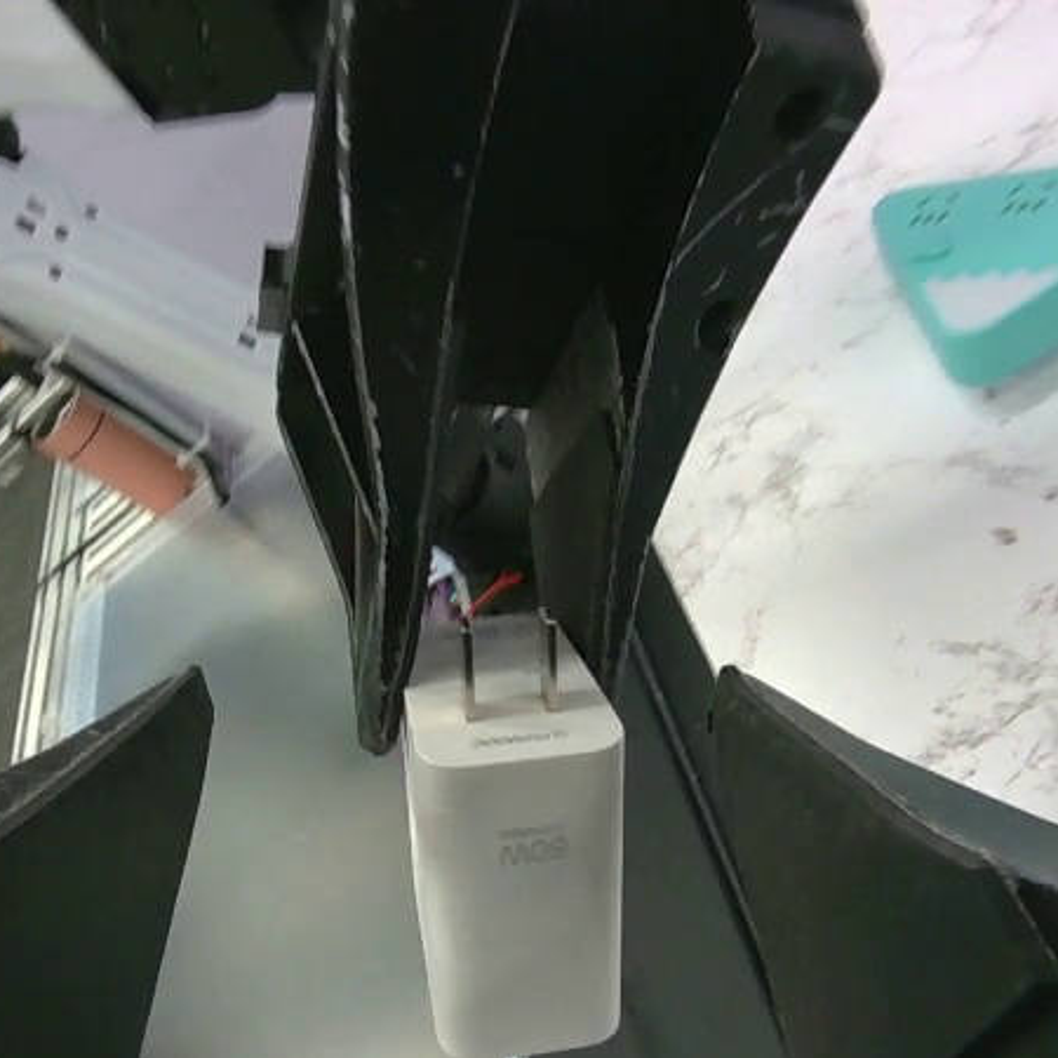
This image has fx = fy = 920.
**What would you say the width of the white USB charger block is? Reply in plain English.**
Maybe 3 cm.

**I'd like the distance from the camera to the white USB charger block. Reply in plain English.**
Approximately 14 cm.

**how long is the thing, the white USB charger block
Reply in plain English.**
Around 7 cm, longest side.

